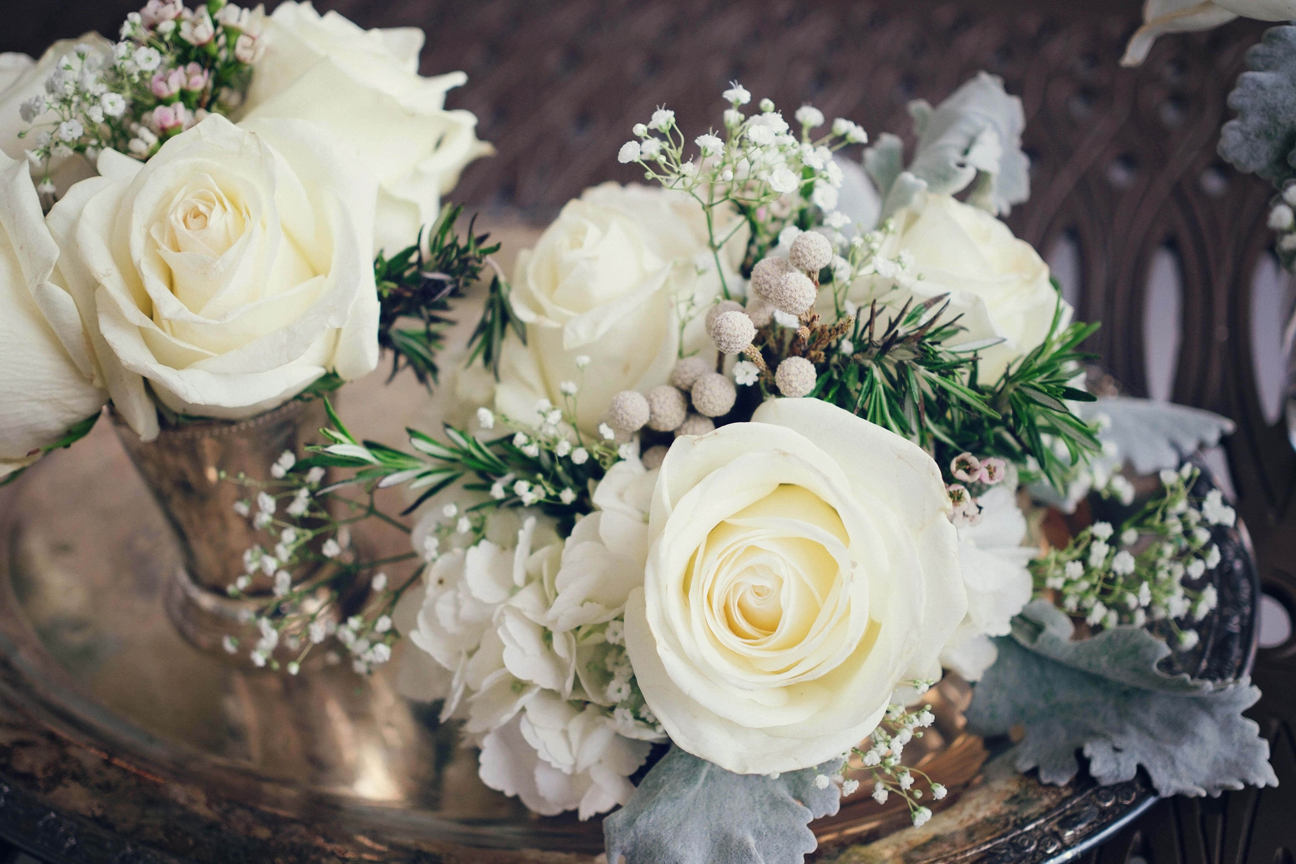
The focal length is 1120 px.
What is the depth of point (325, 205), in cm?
24.5
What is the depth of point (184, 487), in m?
0.293
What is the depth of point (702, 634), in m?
0.221
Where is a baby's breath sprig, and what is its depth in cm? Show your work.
Position in the image: (747, 169)
Edge pixels: (617, 158), (840, 176)
Apparent span = √((840 - 617)² + (176 - 158)²) = 224 px
True span ≈ 5.0 cm
Distance from the camera = focal length · true span / apparent span = 1120 · 5.0 / 224 = 25.0 cm
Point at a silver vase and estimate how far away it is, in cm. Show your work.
Position in the image: (210, 505)
Edge pixels: (189, 640), (231, 422)
Apparent span = √((231 - 189)² + (640 - 422)²) = 222 px
True span ≈ 5.9 cm
Distance from the camera = focal length · true span / apparent span = 1120 · 5.9 / 222 = 29.8 cm
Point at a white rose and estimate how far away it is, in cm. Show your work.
Position in the image: (792, 586)
Edge pixels: (714, 762), (865, 422)
Apparent span = √((865 - 714)² + (762 - 422)²) = 372 px
True span ≈ 7.4 cm
Distance from the camera = focal length · true span / apparent span = 1120 · 7.4 / 372 = 22.3 cm
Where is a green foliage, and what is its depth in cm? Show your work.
Position in the image: (468, 467)
Edge pixels: (300, 461), (598, 479)
Apparent span = √((598 - 300)² + (479 - 461)²) = 299 px
True span ≈ 7.2 cm
Distance from the camera = focal length · true span / apparent span = 1120 · 7.2 / 299 = 27.0 cm
